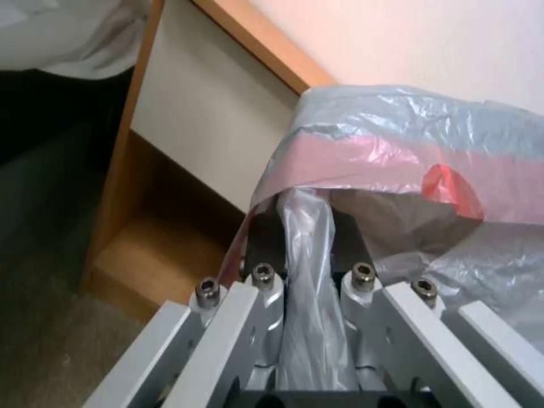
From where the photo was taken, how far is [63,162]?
522 millimetres

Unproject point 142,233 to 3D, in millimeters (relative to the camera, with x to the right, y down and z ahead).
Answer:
(-256, 44, 548)

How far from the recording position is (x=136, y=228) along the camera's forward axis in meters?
0.548

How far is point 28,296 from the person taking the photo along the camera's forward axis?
433 mm

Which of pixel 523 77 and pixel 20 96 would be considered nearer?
pixel 20 96

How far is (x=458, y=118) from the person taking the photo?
107 millimetres

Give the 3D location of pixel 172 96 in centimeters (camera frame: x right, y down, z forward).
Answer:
(-12.2, -10.0, 34.1)

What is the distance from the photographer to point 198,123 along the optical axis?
35.0cm

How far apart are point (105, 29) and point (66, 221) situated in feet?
1.077

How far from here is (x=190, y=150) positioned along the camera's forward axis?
1.195 feet

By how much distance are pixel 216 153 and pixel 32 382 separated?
351 millimetres

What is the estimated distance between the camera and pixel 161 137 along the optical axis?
362 millimetres

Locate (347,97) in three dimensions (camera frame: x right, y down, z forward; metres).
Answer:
(0.029, -0.031, 0.107)

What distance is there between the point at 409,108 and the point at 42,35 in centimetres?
30.9

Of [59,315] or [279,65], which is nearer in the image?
[279,65]

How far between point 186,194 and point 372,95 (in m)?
0.643

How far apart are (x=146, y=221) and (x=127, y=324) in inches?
6.16

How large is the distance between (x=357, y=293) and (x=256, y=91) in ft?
0.891

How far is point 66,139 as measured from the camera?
49.6 cm

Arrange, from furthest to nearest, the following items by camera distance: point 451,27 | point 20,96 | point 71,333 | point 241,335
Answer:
point 451,27 → point 71,333 → point 20,96 → point 241,335

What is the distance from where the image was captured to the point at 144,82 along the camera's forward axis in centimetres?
33.9

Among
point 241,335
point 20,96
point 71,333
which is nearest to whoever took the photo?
point 241,335

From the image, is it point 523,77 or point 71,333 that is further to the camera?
point 523,77
